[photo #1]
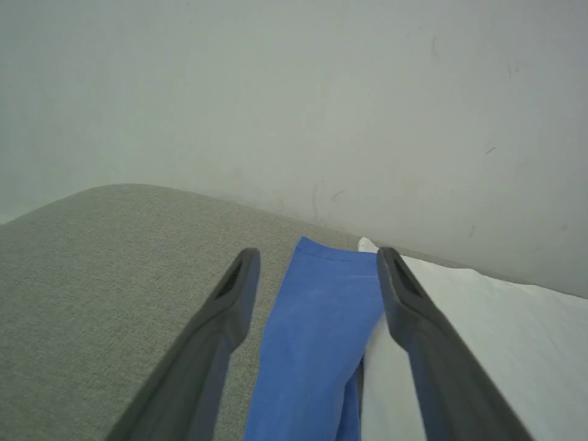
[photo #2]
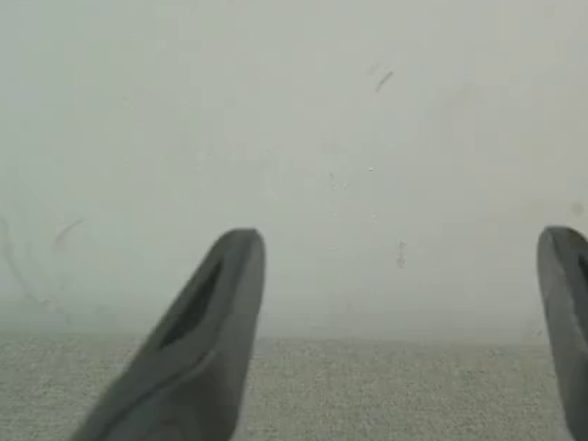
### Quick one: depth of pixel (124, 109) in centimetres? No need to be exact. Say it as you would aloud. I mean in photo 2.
Forty-five centimetres.

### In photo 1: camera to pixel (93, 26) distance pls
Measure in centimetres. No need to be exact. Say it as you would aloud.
Forty-four centimetres.

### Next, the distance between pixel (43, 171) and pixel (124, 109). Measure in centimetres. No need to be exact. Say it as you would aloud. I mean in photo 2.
Seven centimetres.

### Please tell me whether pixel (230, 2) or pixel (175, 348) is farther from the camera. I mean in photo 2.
Pixel (230, 2).

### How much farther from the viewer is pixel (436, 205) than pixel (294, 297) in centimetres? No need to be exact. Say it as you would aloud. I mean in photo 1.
Nineteen centimetres.

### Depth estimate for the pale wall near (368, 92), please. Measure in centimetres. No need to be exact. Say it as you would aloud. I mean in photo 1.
Thirty-eight centimetres.

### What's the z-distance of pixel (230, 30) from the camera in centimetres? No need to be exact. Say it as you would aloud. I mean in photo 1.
Forty centimetres.

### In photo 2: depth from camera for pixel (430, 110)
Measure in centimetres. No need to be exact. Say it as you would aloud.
Forty-four centimetres.

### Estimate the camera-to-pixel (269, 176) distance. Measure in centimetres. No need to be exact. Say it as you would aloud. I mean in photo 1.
Forty-nine centimetres.

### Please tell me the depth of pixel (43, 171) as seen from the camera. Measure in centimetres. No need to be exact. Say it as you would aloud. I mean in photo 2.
Forty-seven centimetres.

